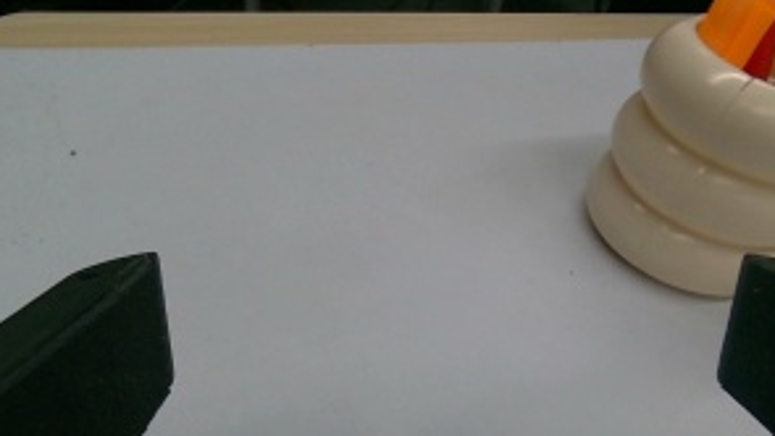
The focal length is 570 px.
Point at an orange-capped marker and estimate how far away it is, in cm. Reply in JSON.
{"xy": [742, 14], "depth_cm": 23.6}
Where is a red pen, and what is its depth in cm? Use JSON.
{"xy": [765, 53], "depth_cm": 24.6}
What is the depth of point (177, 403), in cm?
19.2
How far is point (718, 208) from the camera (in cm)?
23.2
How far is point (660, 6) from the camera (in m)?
1.316
